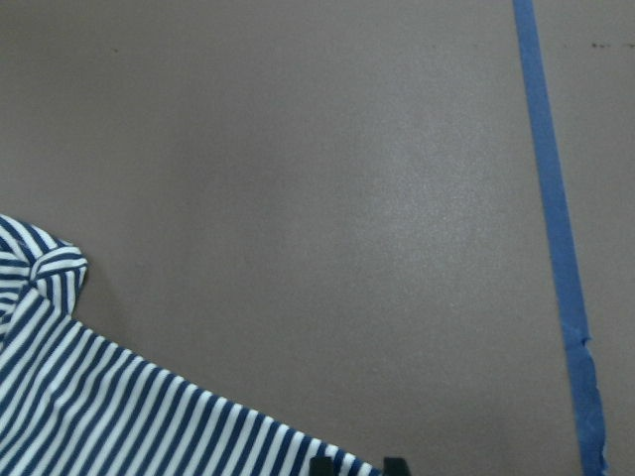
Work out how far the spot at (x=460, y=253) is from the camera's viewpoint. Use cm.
Somewhere near 19.0 centimeters.
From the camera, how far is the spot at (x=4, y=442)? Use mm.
Approximately 164 millimeters.
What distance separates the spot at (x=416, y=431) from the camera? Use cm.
I'd estimate 16.3 centimeters.
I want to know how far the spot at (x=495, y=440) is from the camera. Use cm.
The depth is 16.1 centimeters.
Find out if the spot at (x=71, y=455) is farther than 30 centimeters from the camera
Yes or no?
no
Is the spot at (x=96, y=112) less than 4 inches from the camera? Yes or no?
no
